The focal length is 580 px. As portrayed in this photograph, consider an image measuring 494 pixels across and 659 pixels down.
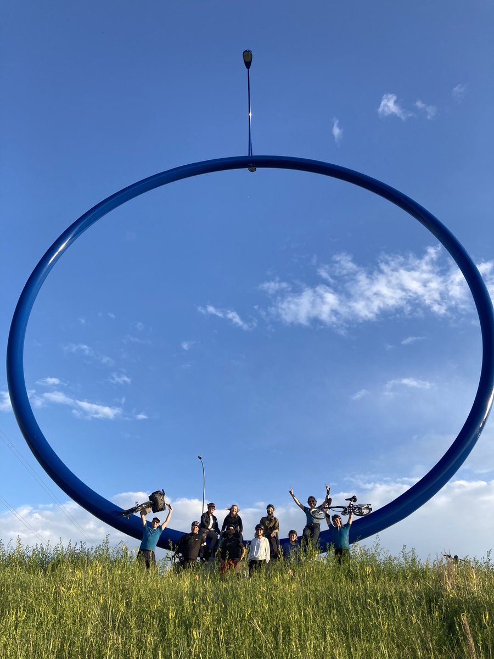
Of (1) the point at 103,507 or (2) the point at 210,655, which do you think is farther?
(1) the point at 103,507

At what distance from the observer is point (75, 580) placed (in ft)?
24.5

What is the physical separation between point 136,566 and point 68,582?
1390mm

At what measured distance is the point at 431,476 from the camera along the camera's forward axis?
12234 mm

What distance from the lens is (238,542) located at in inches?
406

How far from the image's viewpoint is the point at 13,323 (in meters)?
13.1

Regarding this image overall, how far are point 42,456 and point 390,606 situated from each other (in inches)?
325

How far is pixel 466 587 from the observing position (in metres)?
7.09

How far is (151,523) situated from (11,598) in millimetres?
4343

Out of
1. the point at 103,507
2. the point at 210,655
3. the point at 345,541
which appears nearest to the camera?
the point at 210,655

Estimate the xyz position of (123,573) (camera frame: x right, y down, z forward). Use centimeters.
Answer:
(-174, 345, 827)

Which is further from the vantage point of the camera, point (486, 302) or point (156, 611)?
point (486, 302)

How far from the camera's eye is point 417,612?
6.39 metres

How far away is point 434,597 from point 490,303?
8312 millimetres

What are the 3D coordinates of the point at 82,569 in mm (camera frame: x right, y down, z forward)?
(-2505, 3639, 8867)

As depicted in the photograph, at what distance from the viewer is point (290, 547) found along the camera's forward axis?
10781mm

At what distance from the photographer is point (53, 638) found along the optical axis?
5.73m

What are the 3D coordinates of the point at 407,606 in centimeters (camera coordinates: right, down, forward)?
(179, 308, 651)

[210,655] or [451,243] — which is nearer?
[210,655]

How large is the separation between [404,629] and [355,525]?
21.3 ft

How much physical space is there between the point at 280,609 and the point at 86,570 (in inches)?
136

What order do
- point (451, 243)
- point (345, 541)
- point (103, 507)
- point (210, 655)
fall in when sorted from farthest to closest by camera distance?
point (451, 243), point (103, 507), point (345, 541), point (210, 655)

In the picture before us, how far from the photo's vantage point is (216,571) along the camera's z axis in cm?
926
